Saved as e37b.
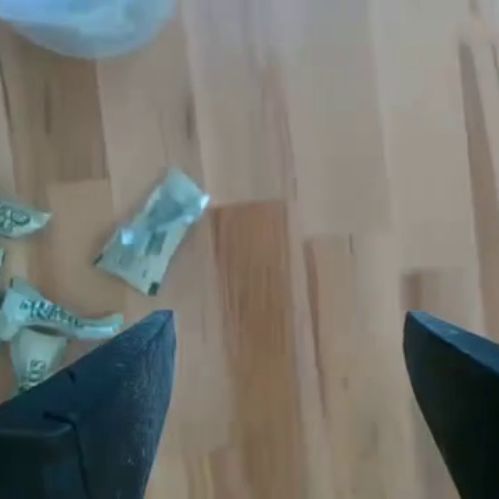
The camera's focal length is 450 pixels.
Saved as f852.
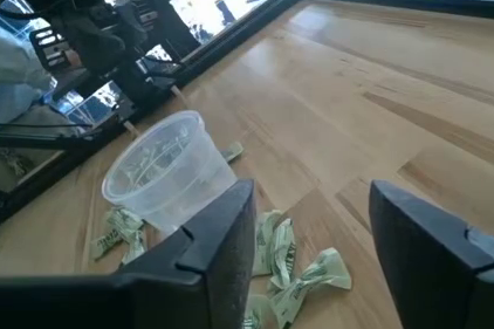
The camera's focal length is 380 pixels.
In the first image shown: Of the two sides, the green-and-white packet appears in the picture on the left.
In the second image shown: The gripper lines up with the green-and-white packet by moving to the right.
